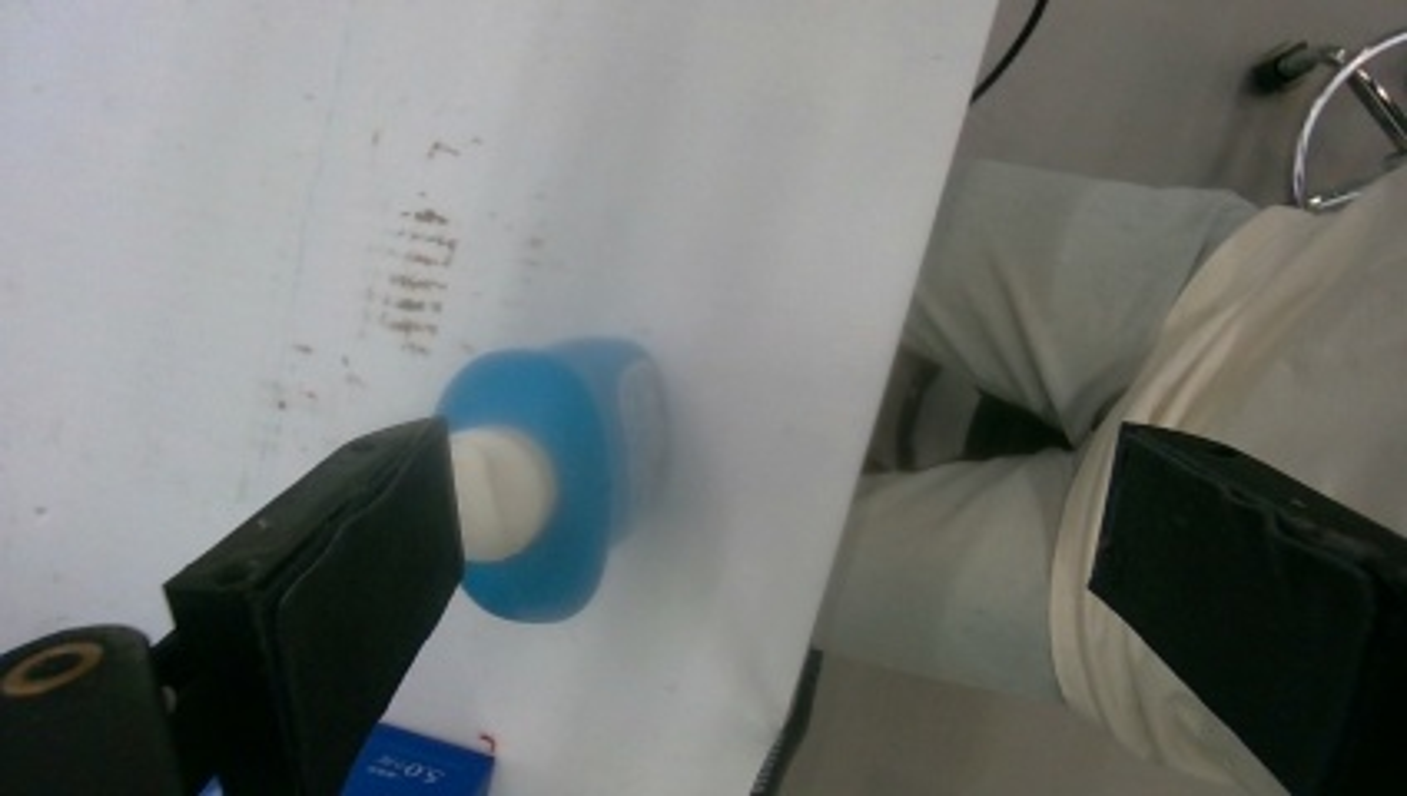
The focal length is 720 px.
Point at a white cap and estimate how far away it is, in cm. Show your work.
Pixel: (506, 482)
Edges: (497, 429), (514, 550)
Size in pixels = √((514 − 497)² + (550 − 429)²) = 122 px
True size ≈ 3.0 cm
Distance from the camera = focal length × true size / size in pixels = 720 × 3.0 / 122 = 17.7 cm
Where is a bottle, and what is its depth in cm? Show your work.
Pixel: (555, 409)
Edges: (543, 351), (578, 607)
Size in pixels = √((578 − 543)² + (607 − 351)²) = 258 px
True size ≈ 7.6 cm
Distance from the camera = focal length × true size / size in pixels = 720 × 7.6 / 258 = 21.2 cm
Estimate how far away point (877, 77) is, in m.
0.340
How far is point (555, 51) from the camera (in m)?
0.347
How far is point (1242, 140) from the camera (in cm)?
95.4
